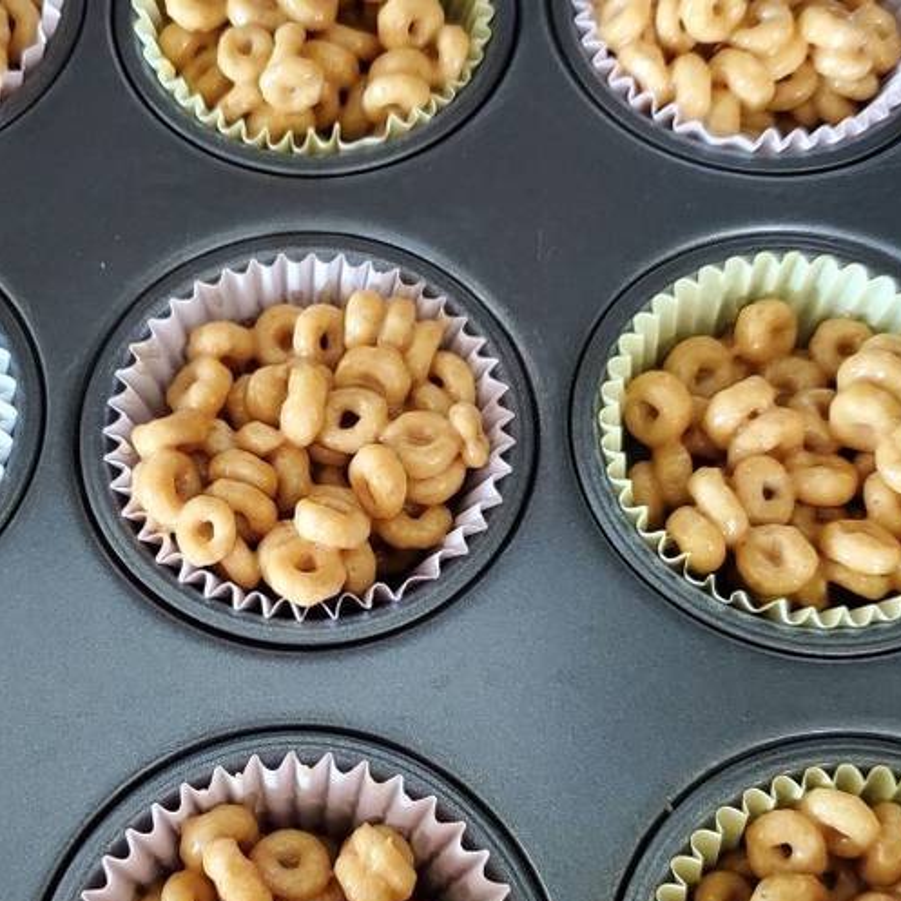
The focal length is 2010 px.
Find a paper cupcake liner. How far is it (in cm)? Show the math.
Location: (249, 305)
Edge pixels: (122, 370), (506, 450)
Apparent span = √((506 − 122)² + (450 − 370)²) = 392 px
Physical span ≈ 6.6 cm
Distance from the camera = focal length × physical span ÷ apparent span = 2010 × 6.6 ÷ 392 = 33.8 cm
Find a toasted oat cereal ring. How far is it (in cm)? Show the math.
Location: (776, 561)
Edge pixels: (736, 557), (818, 564)
Apparent span = √((818 − 736)² + (564 − 557)²) = 82 px
Physical span ≈ 1.3 cm
Distance from the camera = focal length × physical span ÷ apparent span = 2010 × 1.3 ÷ 82 = 31.9 cm
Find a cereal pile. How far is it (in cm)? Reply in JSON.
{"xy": [809, 455], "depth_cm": 33.1}
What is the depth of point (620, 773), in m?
0.301
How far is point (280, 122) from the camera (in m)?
0.354
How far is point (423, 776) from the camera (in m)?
0.301
